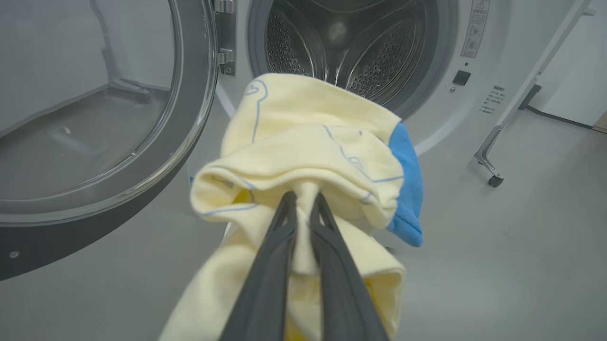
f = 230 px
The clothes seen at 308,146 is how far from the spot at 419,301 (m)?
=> About 0.625 m
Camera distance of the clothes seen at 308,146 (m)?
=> About 0.106 m
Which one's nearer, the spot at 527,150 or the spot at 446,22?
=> The spot at 446,22
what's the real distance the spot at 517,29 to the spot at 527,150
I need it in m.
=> About 1.717 m
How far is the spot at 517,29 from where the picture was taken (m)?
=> About 0.324 m
